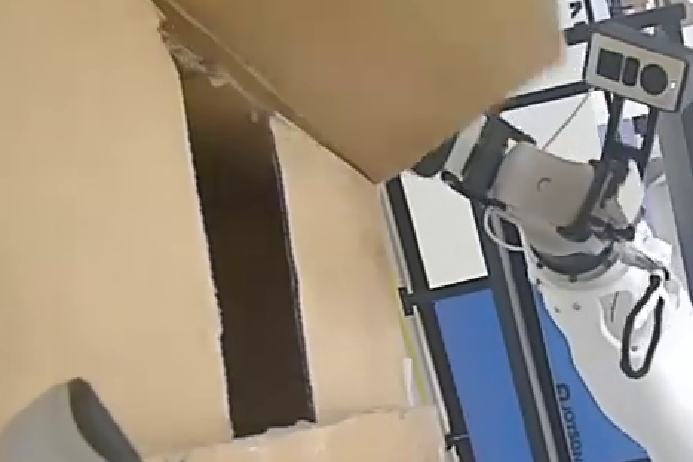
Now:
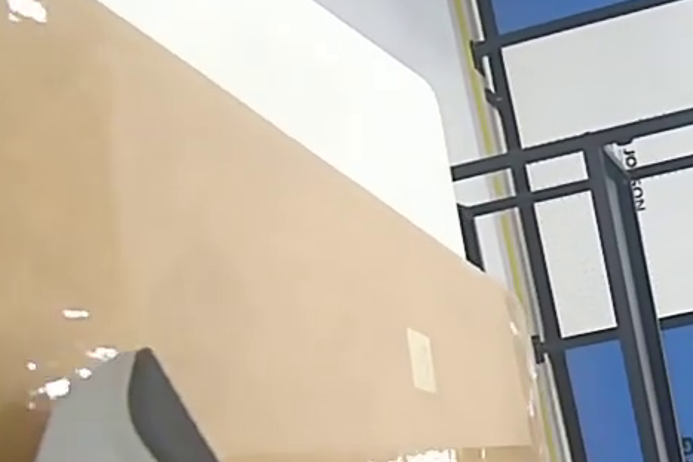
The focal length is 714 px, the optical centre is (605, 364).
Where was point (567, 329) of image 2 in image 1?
[435, 279]
